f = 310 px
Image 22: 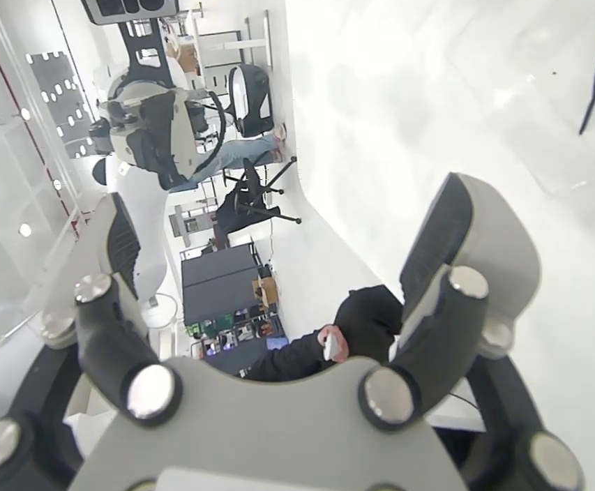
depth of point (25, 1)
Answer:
422.6cm.
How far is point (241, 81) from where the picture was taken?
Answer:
247.6cm.
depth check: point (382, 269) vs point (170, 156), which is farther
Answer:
Point (382, 269).
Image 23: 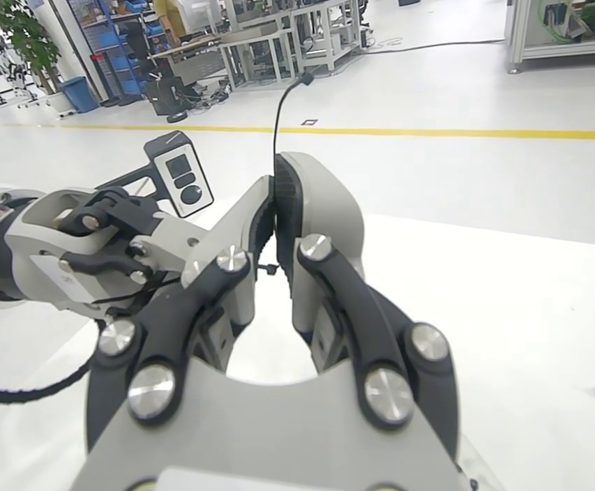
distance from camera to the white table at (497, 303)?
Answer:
36.5cm.
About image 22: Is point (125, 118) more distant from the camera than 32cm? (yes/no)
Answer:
No.
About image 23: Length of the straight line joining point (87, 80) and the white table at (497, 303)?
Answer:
539.5cm.
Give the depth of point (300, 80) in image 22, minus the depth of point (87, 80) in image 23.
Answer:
-343.9cm.
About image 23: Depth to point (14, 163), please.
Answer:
294.4cm.
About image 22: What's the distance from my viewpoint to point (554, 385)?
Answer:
22.9cm.
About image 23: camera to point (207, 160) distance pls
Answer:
231.6cm.
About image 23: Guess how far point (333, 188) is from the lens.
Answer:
10.2cm.
